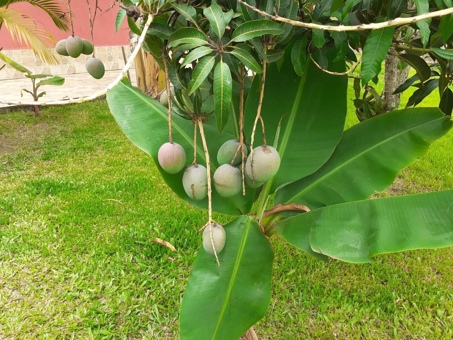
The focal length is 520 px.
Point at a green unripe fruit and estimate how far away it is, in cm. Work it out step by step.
Pixel: (262, 164)
Opposite edges: (251, 181), (273, 147)
Size in the image = √((273 - 251)² + (181 - 147)²) = 40 px
True size ≈ 10.1 cm
Distance = focal length · true size / size in the image = 520 · 10.1 / 40 = 131.3 cm
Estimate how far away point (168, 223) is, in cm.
320.8
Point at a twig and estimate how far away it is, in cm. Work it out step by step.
Pixel: (209, 187)
Opposite edges: (199, 118), (217, 265)
Size in the image = √((217 - 199)² + (265 - 118)²) = 148 px
True size ≈ 37.6 cm
Distance = focal length · true size / size in the image = 520 · 37.6 / 148 = 132.1 cm
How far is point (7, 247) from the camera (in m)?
2.998
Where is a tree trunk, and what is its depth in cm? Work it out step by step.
Pixel: (392, 81)
Opposite edges: (389, 110), (394, 49)
Size in the image = √((394 - 389)² + (110 - 49)²) = 61 px
True size ≈ 34.8 cm
Distance = focal length · true size / size in the image = 520 · 34.8 / 61 = 296.7 cm
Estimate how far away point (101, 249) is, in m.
2.970
